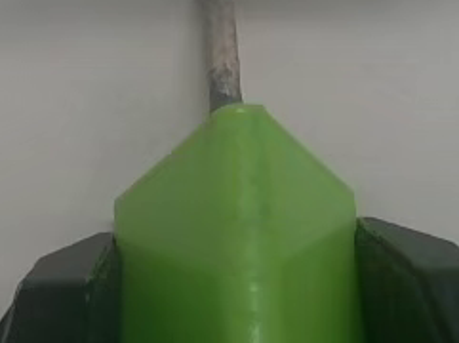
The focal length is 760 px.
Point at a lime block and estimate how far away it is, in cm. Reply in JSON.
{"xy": [235, 265], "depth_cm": 7.7}
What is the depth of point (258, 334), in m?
0.07
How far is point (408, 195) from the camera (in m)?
0.11
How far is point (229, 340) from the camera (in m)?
0.07
